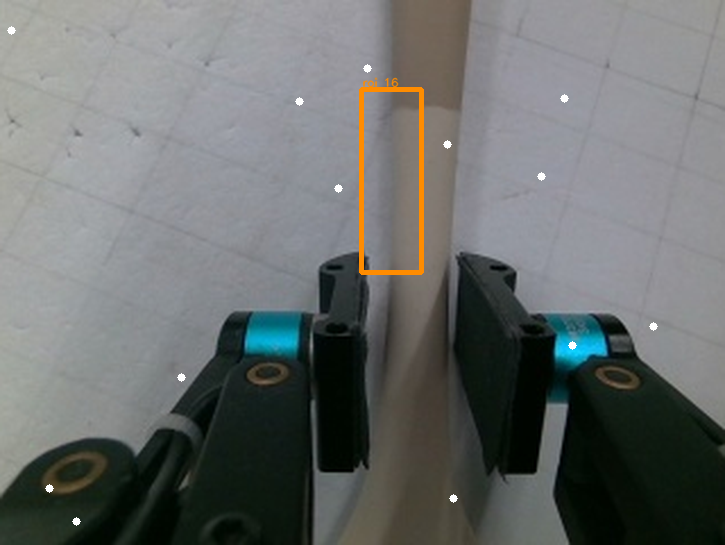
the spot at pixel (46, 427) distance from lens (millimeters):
107
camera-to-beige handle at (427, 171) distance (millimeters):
106
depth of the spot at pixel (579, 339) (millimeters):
78
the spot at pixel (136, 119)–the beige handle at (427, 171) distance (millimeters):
73
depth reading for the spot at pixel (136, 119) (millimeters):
121
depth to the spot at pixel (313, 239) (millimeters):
116
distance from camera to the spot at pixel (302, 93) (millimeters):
123
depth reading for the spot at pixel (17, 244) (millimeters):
115
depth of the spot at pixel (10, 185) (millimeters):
118
